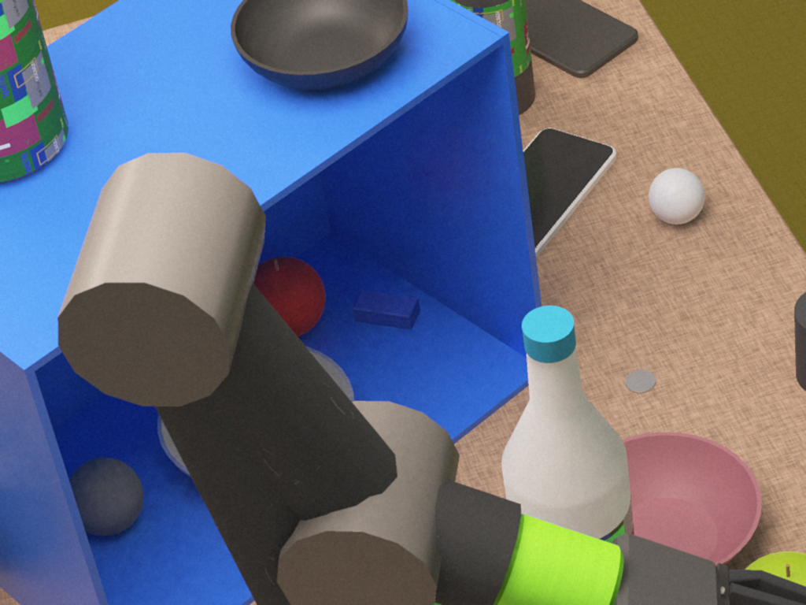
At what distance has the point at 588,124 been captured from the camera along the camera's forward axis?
205.8 cm

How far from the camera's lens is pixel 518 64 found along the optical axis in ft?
6.706

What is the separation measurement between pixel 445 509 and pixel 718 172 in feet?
2.611

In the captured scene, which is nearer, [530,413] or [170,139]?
[530,413]

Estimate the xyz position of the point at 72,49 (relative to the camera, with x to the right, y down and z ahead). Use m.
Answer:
(-0.220, -0.168, 1.696)

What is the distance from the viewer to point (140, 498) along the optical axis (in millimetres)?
1773

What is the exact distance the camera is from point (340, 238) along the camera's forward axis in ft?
6.516

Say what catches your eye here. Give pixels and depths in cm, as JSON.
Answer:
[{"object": "bottle", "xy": [565, 440], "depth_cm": 150.2}, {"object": "phone", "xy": [576, 35], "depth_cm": 213.0}]

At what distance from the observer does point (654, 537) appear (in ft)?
5.674

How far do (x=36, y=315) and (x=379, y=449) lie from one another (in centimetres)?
34.0

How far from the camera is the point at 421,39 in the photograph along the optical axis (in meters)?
1.656

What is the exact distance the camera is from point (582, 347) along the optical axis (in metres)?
1.875

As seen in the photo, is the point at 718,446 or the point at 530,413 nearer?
the point at 530,413

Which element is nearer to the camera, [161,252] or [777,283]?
[161,252]

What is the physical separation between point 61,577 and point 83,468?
5.15 inches

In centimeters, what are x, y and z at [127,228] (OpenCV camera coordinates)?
(-12.4, -3.3, 114.2)

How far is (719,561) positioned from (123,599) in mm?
408

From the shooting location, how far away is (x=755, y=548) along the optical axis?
1.717 meters
